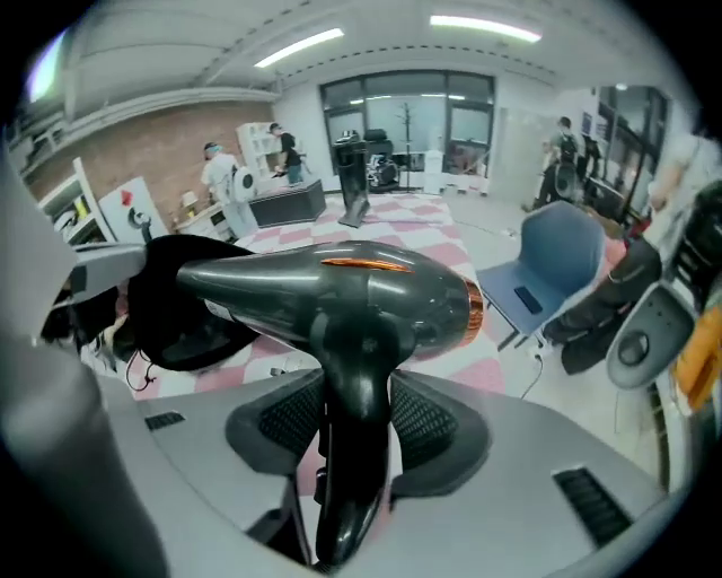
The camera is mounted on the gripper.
Which is the closer of the two, the point at (388, 143) or the point at (310, 420)? Answer: The point at (310, 420).
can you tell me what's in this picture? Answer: a fisheye view of a gripper with a dark hair dryer with copper-coloured trim up close, in a room with a pink and white checkered floor, a blue chair and a few people in the background.
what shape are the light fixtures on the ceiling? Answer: they're long, thin strips.
How much distance separates the camera from the hair dryer at (337, 287)? No need to be exact. Answer: Approximately 99 mm.
For the log: distance between the point at (310, 420) and the point at (238, 381)? No need to be exact. Answer: Approximately 146 mm.
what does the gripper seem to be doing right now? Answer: holding a hair dryer
The point at (238, 381) closer than the point at (450, 176)? Yes or no? Answer: Yes.
